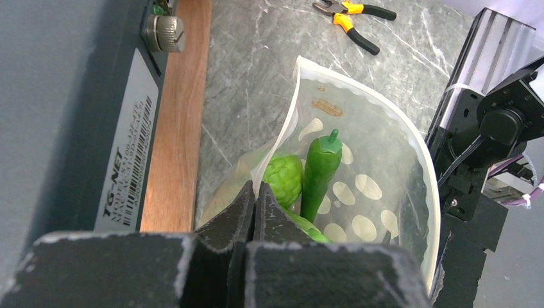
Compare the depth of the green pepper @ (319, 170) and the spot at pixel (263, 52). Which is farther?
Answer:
the spot at pixel (263, 52)
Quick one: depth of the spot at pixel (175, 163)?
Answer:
roughly 35.5 centimeters
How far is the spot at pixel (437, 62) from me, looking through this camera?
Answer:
roughly 45.1 centimeters
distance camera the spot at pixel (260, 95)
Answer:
roughly 40.9 centimeters
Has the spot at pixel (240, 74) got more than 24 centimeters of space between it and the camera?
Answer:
yes
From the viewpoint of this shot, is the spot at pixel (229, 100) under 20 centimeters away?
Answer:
no
